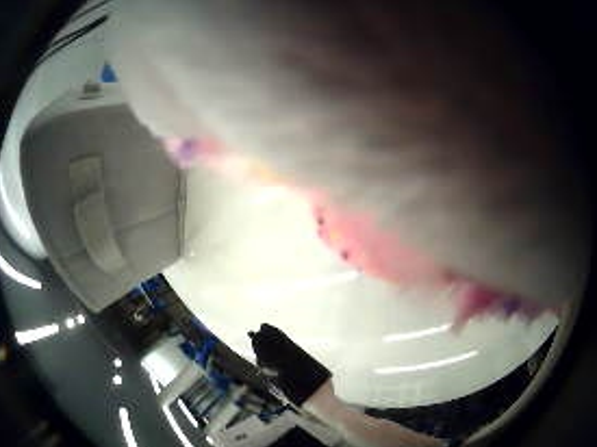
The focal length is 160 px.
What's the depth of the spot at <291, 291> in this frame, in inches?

5.3 inches

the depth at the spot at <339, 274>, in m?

0.108 metres

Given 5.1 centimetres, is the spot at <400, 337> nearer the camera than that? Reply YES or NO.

NO

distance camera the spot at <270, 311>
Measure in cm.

16.3 centimetres

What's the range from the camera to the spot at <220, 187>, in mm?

129 millimetres

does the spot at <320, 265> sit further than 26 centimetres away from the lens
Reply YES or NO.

NO

